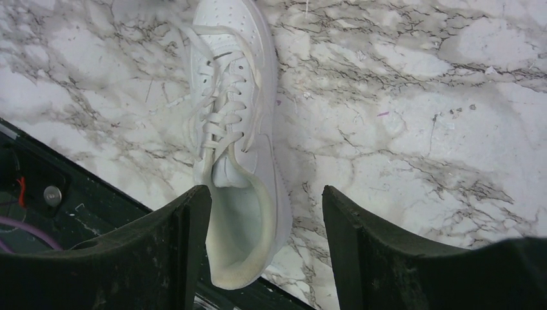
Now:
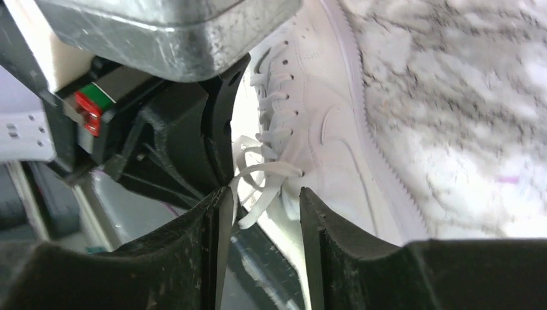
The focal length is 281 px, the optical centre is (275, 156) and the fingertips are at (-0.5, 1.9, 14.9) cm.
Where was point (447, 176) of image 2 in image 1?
[351, 122]
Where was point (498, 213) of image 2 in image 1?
[385, 137]
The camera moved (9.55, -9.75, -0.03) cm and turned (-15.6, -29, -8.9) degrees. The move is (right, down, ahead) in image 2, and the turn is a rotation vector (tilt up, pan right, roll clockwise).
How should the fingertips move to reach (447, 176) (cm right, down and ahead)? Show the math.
Match in image 1: (351, 122)
Lens distortion: small
Corrected for the turn = (351, 122) rotated by (15.6, 29, 8.9) degrees = (581, 42)
Disparity in x = 581 − 447 = 134 px
Pixels from centre = 581 − 275 = 306 px
Depth = (focal length × move right − pixels from centre × move ahead) ÷ disparity = (281 × 9.55 − 306 × (-0.03)) ÷ 134 = (2683.55 − (-9.18)) ÷ 134 = 2692.73 ÷ 134 = 20.1 cm
Right of the camera ≈ 12.5 cm
Down from the camera ≈ 1.4 cm
From the fingertips = (right, down, depth) − fingertips = (12.5, 1.4, 20.1) − (-0.5, 1.9, 14.9) = (13.0, -0.5, 5.2) cm
Between the fingers? no
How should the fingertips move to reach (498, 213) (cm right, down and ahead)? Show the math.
Match in image 1: (385, 137)
Lens distortion: small
Corrected for the turn = (385, 137) rotated by (15.6, 29, 8.9) degrees = (644, 69)
Disparity in x = 644 − 498 = 146 px
Pixels from centre = 644 − 275 = 369 px
Depth = (focal length × move right − pixels from centre × move ahead) ÷ disparity = (281 × 9.55 − 369 × (-0.03)) ÷ 146 = (2683.55 − (-11.07)) ÷ 146 = 2694.62 ÷ 146 = 18.5 cm
Right of the camera ≈ 15.0 cm
Down from the camera ≈ 3.8 cm
From the fingertips = (right, down, depth) − fingertips = (15.0, 3.8, 18.5) − (-0.5, 1.9, 14.9) = (15.5, 1.9, 3.6) cm
Between the fingers? no
